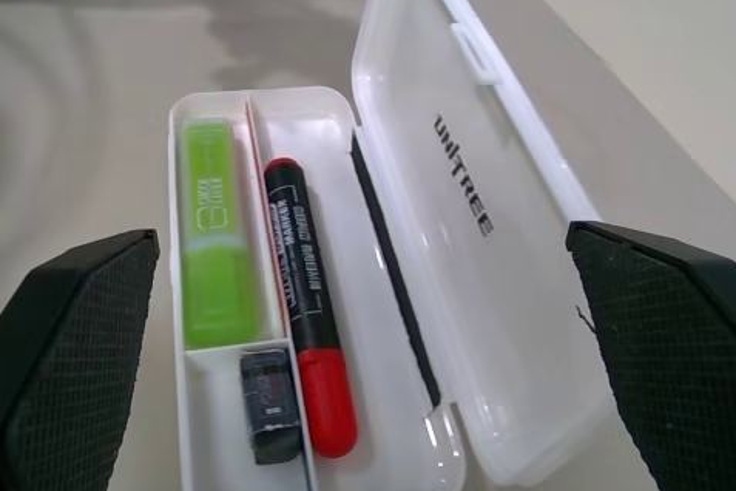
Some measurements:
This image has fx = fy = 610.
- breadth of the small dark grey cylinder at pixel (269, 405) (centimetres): 1.6
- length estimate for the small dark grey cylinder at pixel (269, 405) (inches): 1.4
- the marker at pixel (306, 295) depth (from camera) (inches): 8.4
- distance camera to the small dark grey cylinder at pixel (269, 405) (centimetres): 18.7
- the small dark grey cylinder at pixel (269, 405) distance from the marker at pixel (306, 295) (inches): 1.6
